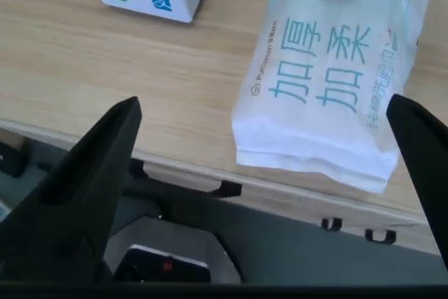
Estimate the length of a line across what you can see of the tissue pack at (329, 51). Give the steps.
Actual size ≈ 10.3 cm
Edges: (259, 38), (411, 68)
Size in pixels = √((411 - 259)² + (68 - 38)²) = 155 px
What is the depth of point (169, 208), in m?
1.145
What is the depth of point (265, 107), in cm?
20.0
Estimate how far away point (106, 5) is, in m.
0.319
